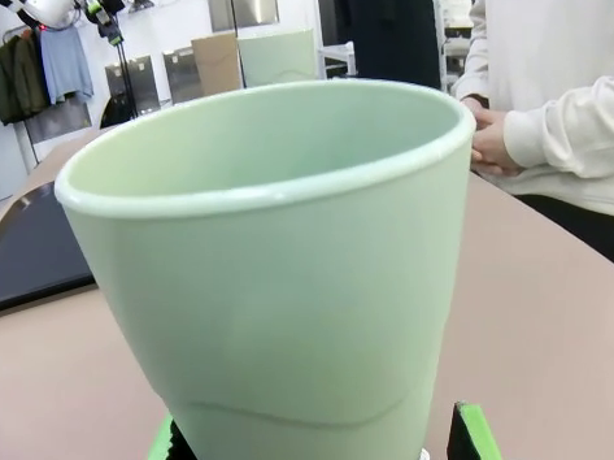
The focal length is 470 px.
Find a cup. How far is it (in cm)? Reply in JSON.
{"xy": [269, 230], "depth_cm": 5.7}
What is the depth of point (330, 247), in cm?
6.0
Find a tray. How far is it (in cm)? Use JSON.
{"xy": [30, 260], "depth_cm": 42.1}
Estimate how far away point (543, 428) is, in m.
0.203
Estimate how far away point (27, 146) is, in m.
3.455
